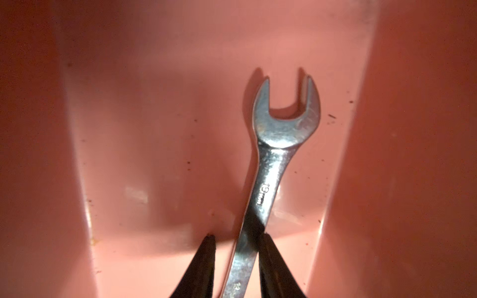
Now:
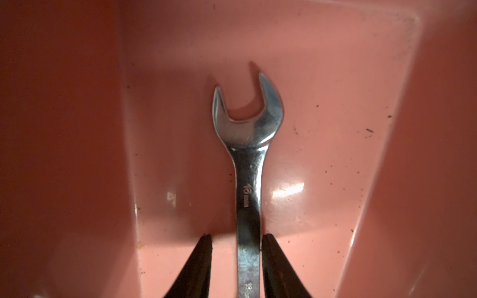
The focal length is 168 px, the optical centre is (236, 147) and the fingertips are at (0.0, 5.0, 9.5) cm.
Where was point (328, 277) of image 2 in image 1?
[298, 270]
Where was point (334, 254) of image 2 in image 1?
[303, 246]
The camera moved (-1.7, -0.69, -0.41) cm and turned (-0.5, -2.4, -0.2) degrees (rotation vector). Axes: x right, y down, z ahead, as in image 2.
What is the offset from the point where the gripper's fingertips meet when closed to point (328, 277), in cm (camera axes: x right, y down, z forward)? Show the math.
Match in image 1: (298, 270)
Lens distortion: small
With the camera's turn undone = (298, 270) rotated by (0.5, 2.4, 0.2) degrees = (305, 270)
Parallax in x = 305 - 328 = -23 px
Pixels from centre = 305 - 236 = 69 px
Depth = (focal length · move right - pixels from centre · move ahead) / parallax = (168 · (-1.7) - 69 · (-0.41)) / (-23) = (-285.6 - (-28.29)) / (-23) = -257.31 / (-23) = 11.2 cm
Right of the camera ≈ 6.2 cm
Down from the camera ≈ 8.1 cm
From the fingertips = (right, down, depth) - fingertips = (6.2, 8.1, 11.2) - (0.0, 5.0, 9.5) = (6.2, 3.1, 1.7) cm
Would closing now pinch that exact spot? no
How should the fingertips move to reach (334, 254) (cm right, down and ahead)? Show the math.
Match in image 1: (303, 246)
Lens distortion: small
With the camera's turn undone = (303, 246) rotated by (0.5, 2.4, 0.2) degrees = (311, 246)
Parallax in x = 311 - 334 = -23 px
Pixels from centre = 311 - 236 = 75 px
Depth = (focal length · move right - pixels from centre · move ahead) / parallax = (168 · (-1.7) - 75 · (-0.41)) / (-23) = (-285.6 - (-30.75)) / (-23) = -254.85 / (-23) = 11.1 cm
Right of the camera ≈ 6.5 cm
Down from the camera ≈ 6.7 cm
From the fingertips = (right, down, depth) - fingertips = (6.5, 6.7, 11.1) - (0.0, 5.0, 9.5) = (6.5, 1.7, 1.6) cm
Would closing now pinch that exact spot? no
